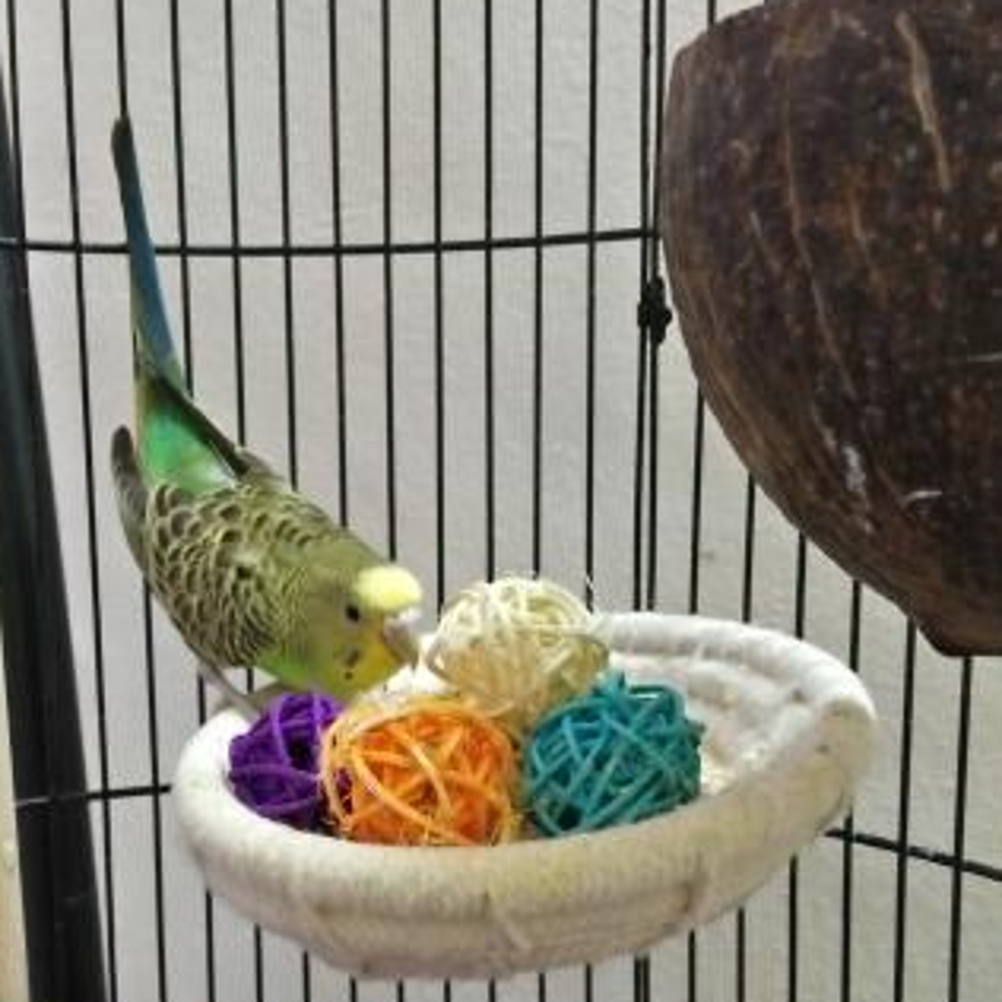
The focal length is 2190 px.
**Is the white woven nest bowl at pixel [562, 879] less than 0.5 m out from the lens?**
Yep

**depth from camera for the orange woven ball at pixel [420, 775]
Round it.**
Around 0.36 m

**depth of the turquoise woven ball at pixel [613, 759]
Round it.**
Around 0.35 m

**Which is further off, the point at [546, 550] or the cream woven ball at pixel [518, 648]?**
The point at [546, 550]

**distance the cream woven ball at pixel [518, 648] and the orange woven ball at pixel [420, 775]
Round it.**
Around 0.04 m

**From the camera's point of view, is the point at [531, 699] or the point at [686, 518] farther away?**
The point at [686, 518]

